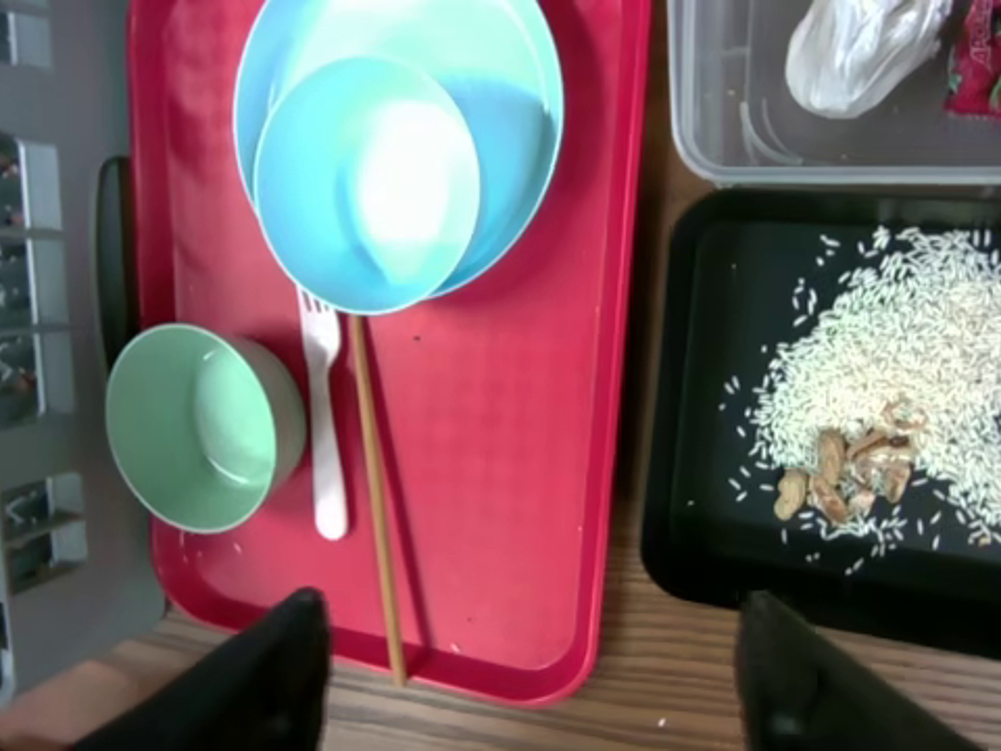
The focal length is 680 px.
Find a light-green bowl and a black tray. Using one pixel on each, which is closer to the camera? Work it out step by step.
Light-green bowl: at (207, 409), depth ≈ 42.1 cm
Black tray: at (939, 597), depth ≈ 31.5 cm
Depths: 31.5 < 42.1
Answer: black tray
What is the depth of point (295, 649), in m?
0.08
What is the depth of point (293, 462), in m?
0.39
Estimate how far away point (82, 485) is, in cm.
40.1
